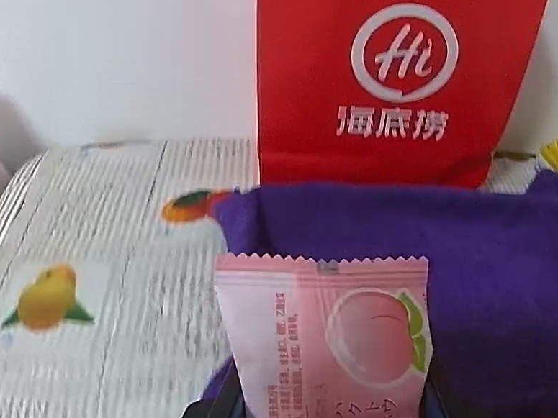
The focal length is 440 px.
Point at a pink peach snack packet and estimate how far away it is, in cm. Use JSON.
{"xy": [329, 341], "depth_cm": 9.8}
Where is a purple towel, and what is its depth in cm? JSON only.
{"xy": [541, 328], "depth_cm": 33.9}
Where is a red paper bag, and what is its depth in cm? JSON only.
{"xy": [397, 26], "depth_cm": 29.5}
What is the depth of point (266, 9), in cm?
28.0
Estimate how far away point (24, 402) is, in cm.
24.6
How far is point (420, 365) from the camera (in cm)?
10.1
